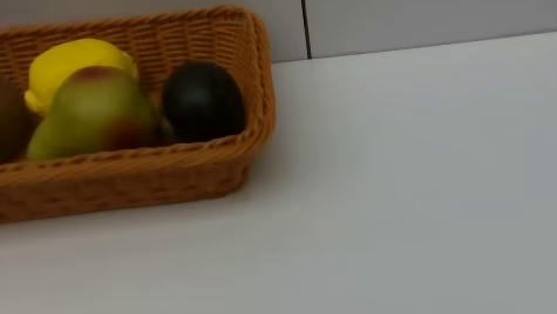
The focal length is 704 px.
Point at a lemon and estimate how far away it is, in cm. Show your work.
Location: (77, 63)
Edge pixels: (29, 88), (125, 53)
Size in the image = √((125 − 29)² + (88 − 53)²) = 102 px
True size ≈ 7.9 cm
Depth = focal length × true size ÷ size in the image = 704 × 7.9 ÷ 102 = 54.5 cm
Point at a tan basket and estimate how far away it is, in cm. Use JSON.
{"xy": [153, 174], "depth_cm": 51.0}
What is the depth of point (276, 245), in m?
0.527
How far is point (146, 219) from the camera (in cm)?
54.9
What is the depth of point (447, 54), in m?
0.697
